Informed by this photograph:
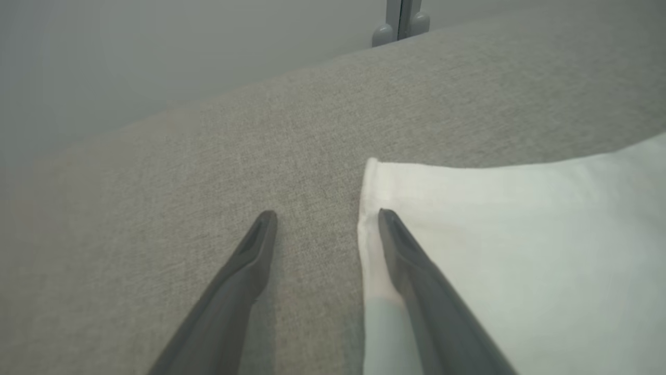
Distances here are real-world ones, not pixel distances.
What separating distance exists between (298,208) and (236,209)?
0.099 feet

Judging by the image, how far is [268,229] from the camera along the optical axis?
9.5 centimetres

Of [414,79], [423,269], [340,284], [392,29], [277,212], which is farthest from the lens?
[392,29]

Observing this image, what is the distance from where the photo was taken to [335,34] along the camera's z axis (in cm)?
44.3

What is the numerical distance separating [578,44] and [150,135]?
0.309 m

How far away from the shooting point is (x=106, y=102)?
40.1cm

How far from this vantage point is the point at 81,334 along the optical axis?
3.73 inches

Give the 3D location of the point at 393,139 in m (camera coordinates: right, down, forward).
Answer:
(0.032, -0.022, 0.135)

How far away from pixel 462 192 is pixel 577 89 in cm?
11.2

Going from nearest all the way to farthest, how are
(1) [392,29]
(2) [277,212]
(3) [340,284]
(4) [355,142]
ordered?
(3) [340,284], (2) [277,212], (4) [355,142], (1) [392,29]

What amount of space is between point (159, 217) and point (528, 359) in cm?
15.4

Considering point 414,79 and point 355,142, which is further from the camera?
point 414,79

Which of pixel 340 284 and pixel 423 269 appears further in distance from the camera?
pixel 340 284

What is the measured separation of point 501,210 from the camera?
0.322 feet

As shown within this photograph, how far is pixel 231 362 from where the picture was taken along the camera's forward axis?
0.209 feet

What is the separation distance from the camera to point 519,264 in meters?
0.086

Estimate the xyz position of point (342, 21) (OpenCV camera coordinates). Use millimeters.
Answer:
(19, -271, 430)

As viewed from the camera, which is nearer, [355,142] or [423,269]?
[423,269]

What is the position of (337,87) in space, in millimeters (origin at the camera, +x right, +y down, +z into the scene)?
(4, -65, 176)

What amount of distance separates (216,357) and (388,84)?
0.166 meters

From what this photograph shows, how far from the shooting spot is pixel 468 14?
49.8cm

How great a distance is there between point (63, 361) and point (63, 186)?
11.2 centimetres

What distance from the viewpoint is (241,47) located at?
0.408 metres
